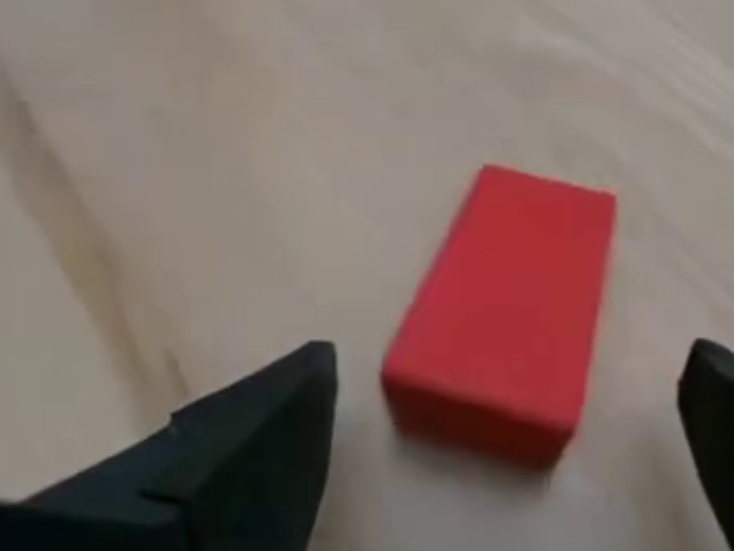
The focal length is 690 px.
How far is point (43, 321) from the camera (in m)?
0.132
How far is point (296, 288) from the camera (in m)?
0.135
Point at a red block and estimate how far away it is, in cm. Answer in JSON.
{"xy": [500, 307], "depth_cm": 11.2}
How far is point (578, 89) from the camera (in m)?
0.163
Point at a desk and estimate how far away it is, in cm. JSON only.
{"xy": [91, 117], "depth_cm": 15.9}
